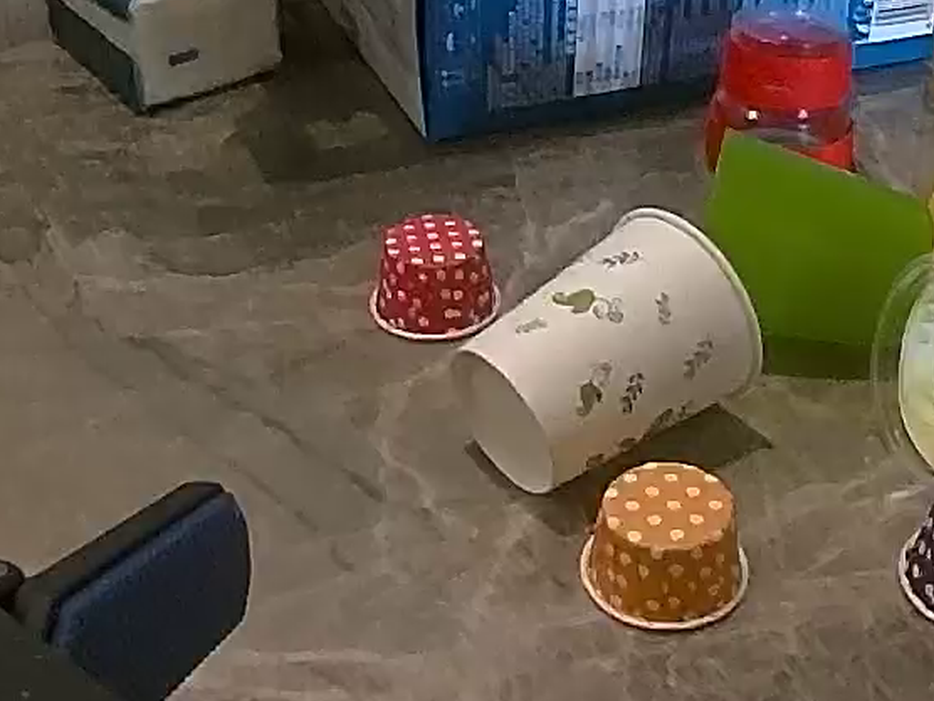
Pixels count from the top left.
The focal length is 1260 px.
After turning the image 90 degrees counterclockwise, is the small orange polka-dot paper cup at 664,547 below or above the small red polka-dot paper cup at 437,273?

Above

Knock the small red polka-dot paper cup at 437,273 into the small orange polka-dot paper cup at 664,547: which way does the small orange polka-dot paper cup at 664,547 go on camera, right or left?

Right

